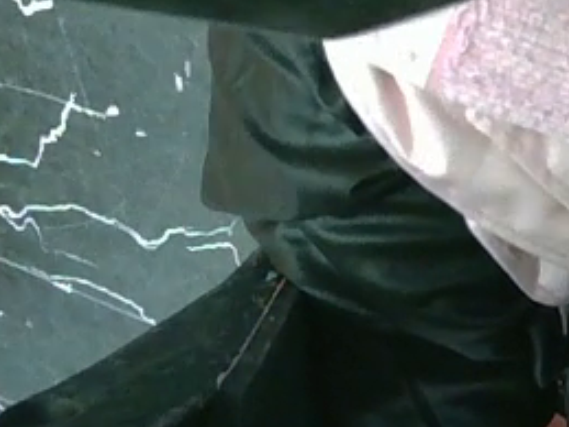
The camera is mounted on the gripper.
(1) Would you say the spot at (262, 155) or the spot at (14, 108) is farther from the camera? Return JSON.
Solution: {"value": "spot at (14, 108)"}
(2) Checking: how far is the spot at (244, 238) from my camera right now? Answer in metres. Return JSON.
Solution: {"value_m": 0.186}
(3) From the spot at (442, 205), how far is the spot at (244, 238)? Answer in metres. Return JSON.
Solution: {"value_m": 0.088}
